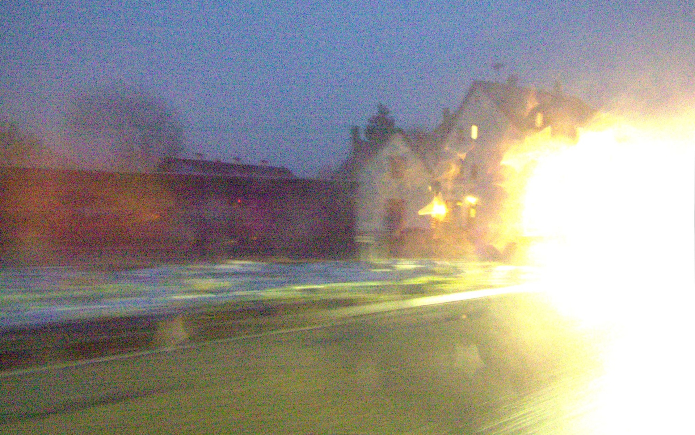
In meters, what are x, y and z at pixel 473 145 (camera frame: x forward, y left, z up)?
(35.62, -12.30, 7.16)

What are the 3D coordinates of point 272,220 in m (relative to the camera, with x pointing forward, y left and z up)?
(24.70, 5.35, -0.03)

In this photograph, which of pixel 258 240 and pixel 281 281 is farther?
pixel 258 240

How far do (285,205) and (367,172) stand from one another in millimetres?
6461

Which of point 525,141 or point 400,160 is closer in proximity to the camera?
point 400,160

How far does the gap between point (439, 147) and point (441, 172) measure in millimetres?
2788

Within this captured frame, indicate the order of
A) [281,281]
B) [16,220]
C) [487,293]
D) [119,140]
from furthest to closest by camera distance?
[119,140] → [16,220] → [281,281] → [487,293]

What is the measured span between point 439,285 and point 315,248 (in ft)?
61.6

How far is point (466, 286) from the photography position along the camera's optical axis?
7.65 m

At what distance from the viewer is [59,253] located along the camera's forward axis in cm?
1469

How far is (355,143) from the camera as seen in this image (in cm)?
2874

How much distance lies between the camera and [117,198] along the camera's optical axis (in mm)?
24247

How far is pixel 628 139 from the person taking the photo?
3352cm

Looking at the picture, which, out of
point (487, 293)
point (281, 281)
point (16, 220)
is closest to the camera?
point (487, 293)

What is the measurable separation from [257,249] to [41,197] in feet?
43.9

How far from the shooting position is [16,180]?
20557 mm

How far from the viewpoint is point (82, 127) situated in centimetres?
2734

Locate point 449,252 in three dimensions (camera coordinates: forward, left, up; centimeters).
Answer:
(1293, -360, -112)

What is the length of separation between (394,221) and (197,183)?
14119mm

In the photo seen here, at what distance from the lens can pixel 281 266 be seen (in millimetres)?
11426

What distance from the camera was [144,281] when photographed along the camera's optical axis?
873cm

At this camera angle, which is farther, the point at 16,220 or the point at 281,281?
the point at 16,220

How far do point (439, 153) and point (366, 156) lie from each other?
1719 centimetres
